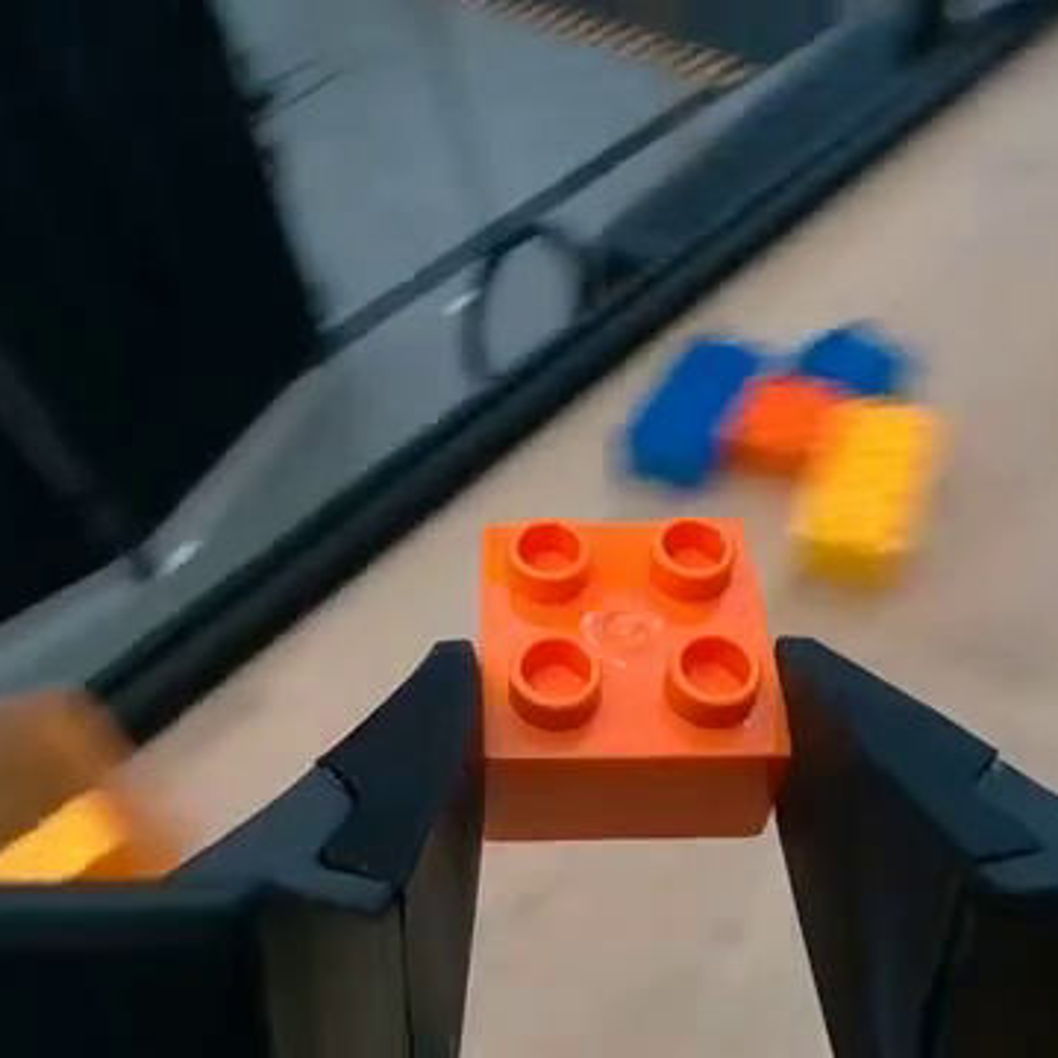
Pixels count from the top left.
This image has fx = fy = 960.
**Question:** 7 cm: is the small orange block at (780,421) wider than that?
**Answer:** Nope.

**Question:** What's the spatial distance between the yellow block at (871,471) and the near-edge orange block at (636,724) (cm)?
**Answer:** 24.0 cm.

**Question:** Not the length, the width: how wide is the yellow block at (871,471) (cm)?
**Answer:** 3.8 cm.

